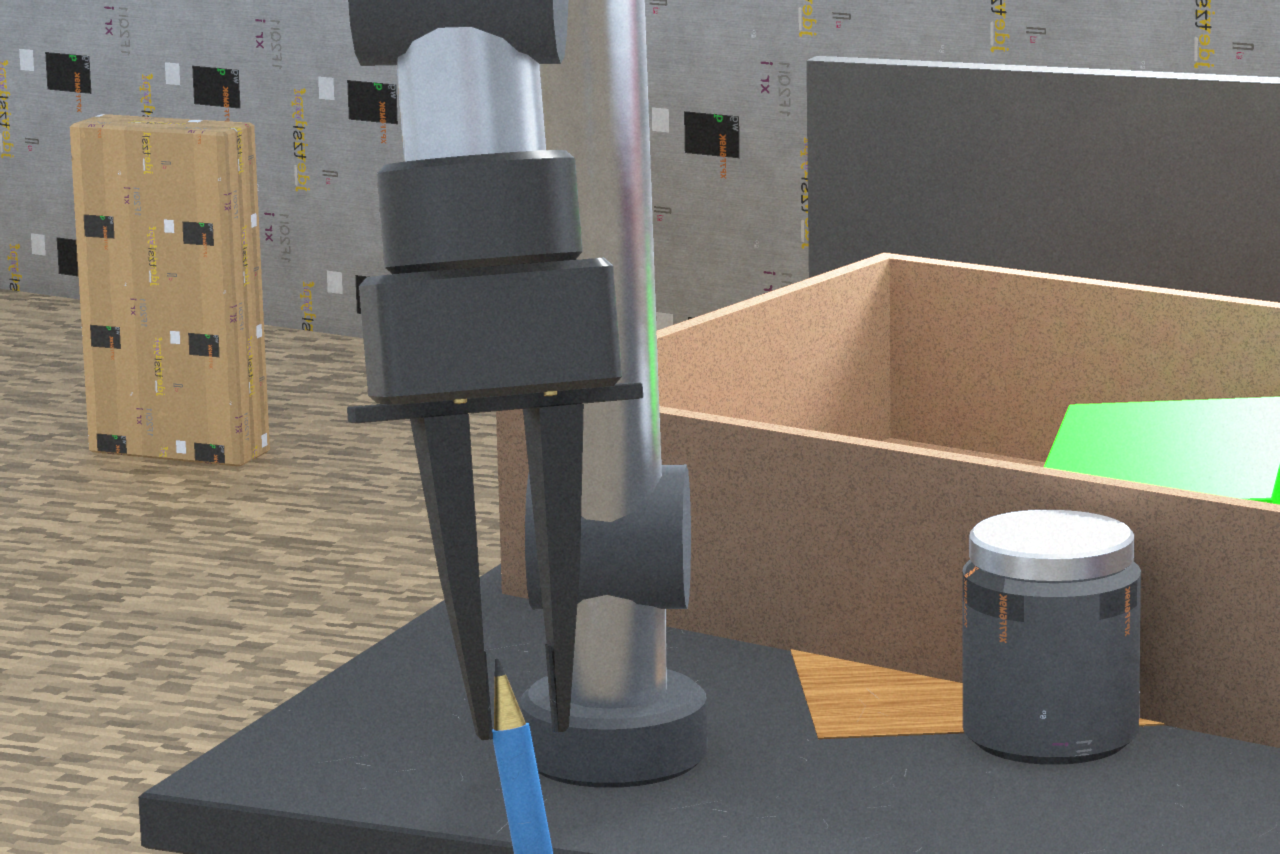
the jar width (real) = 0.09 m
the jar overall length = 0.13 m
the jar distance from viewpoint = 1.87 m
